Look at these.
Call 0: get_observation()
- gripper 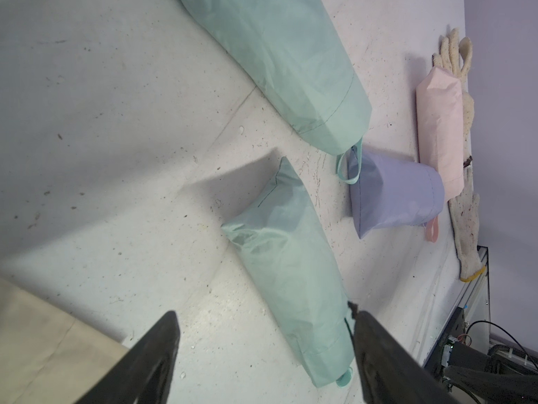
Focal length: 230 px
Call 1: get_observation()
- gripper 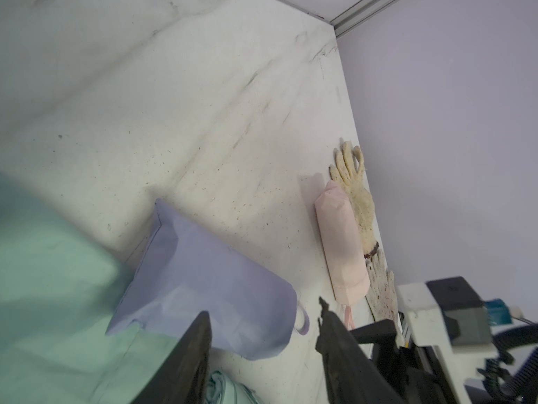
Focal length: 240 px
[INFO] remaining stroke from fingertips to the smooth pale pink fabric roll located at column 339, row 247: 21 cm
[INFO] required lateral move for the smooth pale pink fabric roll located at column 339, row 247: Right
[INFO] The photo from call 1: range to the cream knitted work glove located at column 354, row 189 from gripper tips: 41 cm
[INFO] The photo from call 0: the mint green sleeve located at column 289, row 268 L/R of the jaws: Right
